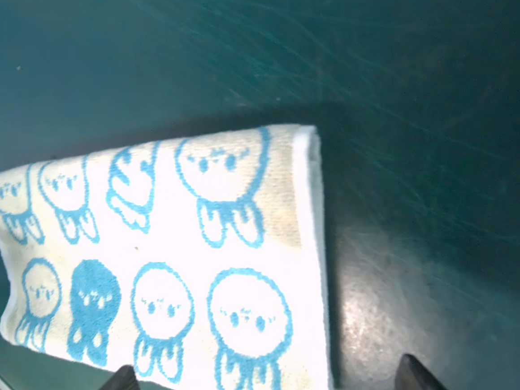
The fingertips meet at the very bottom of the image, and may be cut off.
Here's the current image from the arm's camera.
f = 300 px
How far does the towel at (159, 242) lie from the point of view of this shot? Answer: 16.7 cm
Do you need to move left to be aligned with the towel at (159, 242)? Answer: yep
